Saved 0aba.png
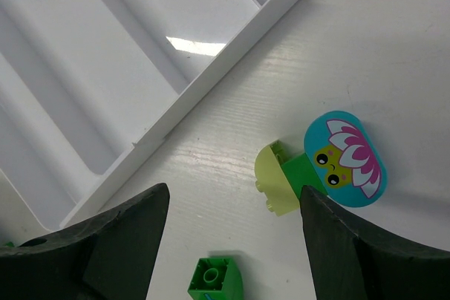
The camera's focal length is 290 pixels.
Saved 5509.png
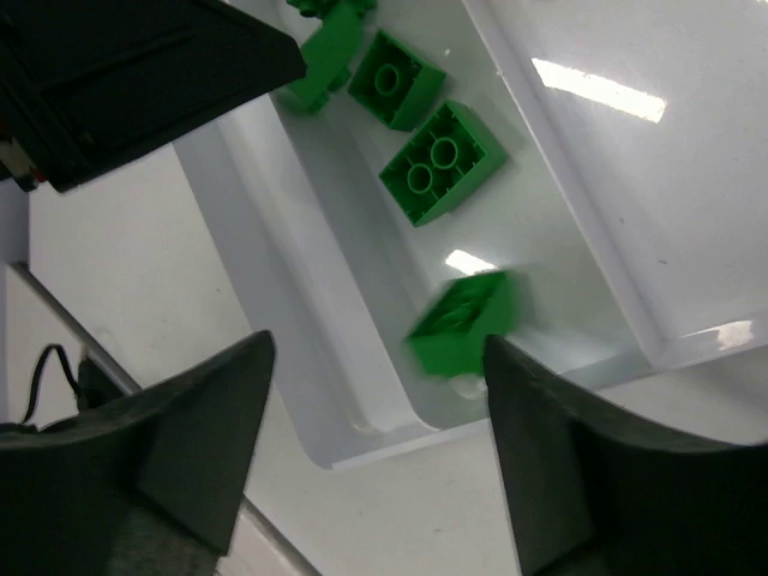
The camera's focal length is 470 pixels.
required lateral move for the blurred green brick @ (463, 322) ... Right
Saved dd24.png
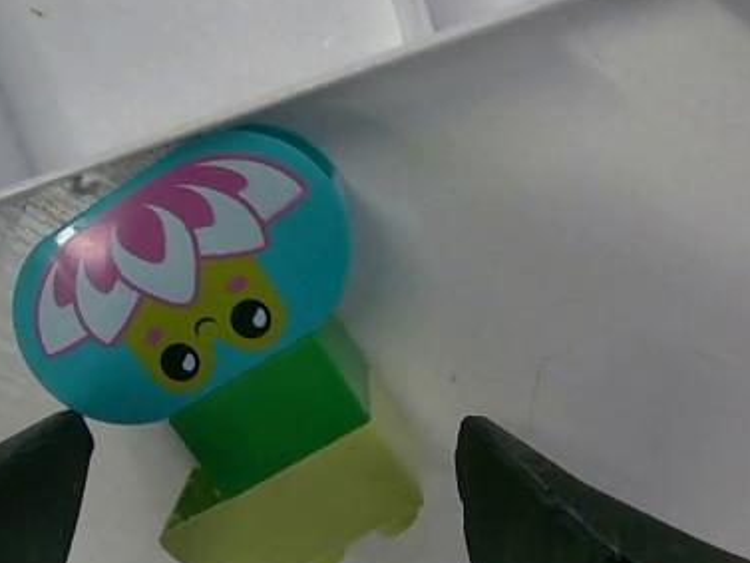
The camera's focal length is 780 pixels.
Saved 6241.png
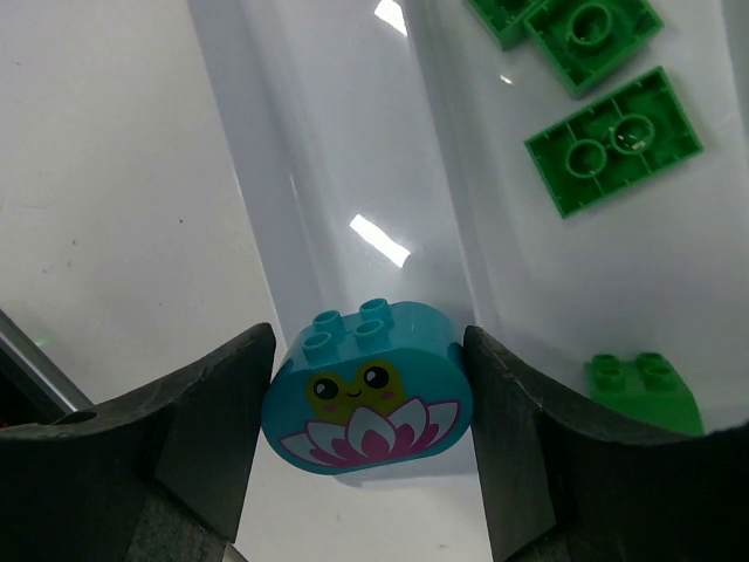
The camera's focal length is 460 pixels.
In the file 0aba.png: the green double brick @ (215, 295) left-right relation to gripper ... Left
